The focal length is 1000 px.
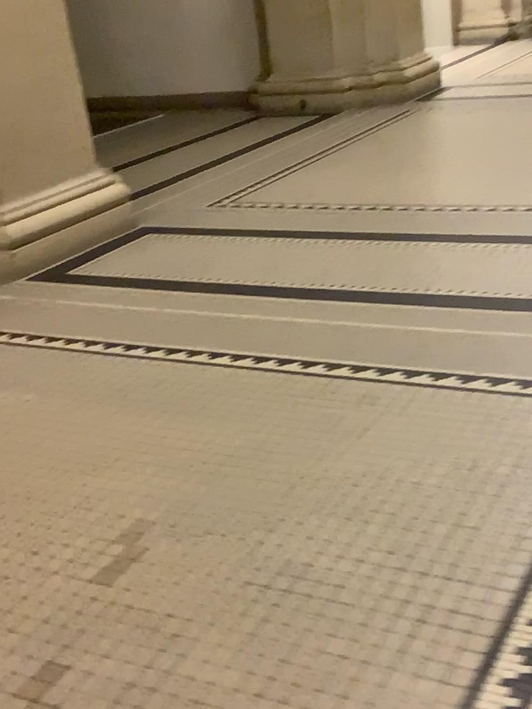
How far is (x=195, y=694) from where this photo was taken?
1.61 meters

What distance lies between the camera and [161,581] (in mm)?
1926

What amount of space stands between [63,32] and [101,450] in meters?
2.48

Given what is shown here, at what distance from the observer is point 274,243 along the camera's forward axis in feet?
13.6

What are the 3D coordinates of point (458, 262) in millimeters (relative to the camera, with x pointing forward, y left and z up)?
(3601, -697, 334)

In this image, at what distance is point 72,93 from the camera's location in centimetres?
445

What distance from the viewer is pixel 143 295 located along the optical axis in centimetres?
368

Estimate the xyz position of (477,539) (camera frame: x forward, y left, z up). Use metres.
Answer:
(1.91, -0.41, -0.36)

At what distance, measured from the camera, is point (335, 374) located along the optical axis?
109 inches

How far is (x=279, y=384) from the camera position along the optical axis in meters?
2.76

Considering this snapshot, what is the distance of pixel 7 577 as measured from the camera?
6.62 ft

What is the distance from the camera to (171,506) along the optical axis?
2.19 metres

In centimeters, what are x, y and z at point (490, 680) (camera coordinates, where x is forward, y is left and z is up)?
(154, -35, -51)

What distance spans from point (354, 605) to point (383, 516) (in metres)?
0.30

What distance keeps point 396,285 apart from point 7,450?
1486mm
